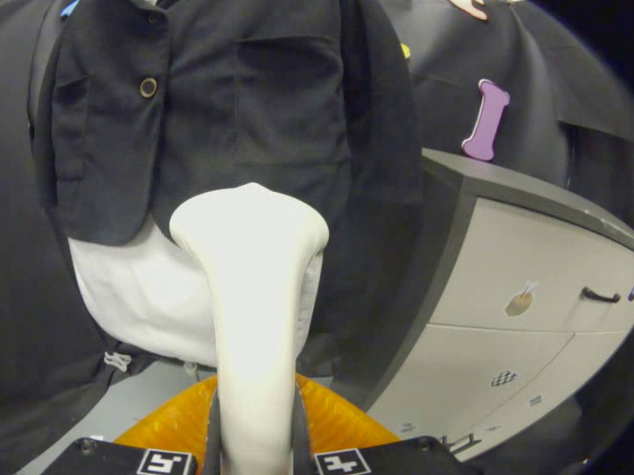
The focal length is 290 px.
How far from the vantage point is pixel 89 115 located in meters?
0.22

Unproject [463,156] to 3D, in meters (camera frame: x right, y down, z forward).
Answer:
(0.439, -0.275, 0.730)

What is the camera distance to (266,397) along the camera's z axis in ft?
0.32

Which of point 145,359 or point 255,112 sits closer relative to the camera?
point 255,112

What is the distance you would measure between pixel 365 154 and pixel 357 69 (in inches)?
4.04

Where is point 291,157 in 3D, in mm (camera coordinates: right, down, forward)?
(-19, -79, 240)

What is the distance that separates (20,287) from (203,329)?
2.735ft

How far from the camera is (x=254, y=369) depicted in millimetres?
107

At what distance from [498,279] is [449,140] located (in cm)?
61.8

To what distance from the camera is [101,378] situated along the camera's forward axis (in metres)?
0.89

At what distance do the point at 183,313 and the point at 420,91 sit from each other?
78.7 cm

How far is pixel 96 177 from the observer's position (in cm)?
23.5

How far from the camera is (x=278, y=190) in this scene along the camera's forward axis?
0.809 feet

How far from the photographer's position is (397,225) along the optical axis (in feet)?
1.04

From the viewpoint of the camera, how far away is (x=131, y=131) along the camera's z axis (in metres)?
0.22

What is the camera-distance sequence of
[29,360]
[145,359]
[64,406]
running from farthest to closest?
[145,359], [64,406], [29,360]

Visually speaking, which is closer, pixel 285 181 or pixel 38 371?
pixel 285 181

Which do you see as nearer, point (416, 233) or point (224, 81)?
point (224, 81)

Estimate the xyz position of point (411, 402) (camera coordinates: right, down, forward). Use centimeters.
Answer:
(15.5, 26.7, 34.0)

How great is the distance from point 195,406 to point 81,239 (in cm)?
29.0

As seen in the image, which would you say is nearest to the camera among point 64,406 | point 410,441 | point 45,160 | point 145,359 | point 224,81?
point 410,441

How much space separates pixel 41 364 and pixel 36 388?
159 mm

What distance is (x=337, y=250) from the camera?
31.7 cm
